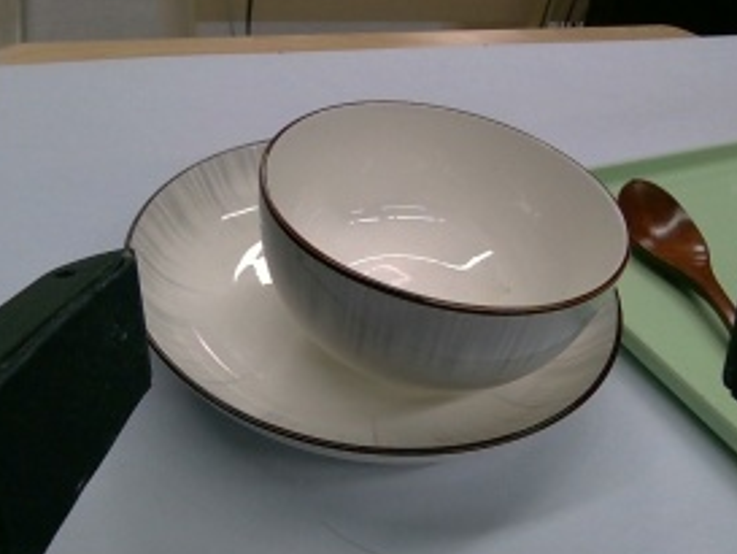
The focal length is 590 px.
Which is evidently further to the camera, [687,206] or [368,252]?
[687,206]

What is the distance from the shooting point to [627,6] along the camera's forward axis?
4.884 ft

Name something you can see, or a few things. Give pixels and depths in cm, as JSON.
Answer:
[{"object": "bowl", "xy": [438, 236], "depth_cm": 22.9}]

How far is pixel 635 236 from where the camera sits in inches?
11.30

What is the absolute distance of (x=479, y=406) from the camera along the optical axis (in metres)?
0.192

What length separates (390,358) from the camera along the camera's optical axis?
0.152m

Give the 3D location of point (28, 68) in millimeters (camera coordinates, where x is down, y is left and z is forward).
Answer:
(-136, 223, 377)

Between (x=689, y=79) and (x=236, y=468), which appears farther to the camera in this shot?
(x=689, y=79)

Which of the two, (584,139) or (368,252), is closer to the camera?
(368,252)

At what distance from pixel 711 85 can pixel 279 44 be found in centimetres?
39.6

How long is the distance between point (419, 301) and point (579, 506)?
9.7 cm

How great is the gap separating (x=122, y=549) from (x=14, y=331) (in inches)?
4.58

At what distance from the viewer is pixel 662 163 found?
0.357 metres

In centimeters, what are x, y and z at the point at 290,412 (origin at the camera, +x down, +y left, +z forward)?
(4.3, 2.5, 18.6)

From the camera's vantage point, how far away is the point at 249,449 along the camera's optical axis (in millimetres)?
185

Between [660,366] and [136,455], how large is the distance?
0.186m

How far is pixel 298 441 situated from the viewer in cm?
15.2

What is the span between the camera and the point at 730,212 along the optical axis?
33.7 cm
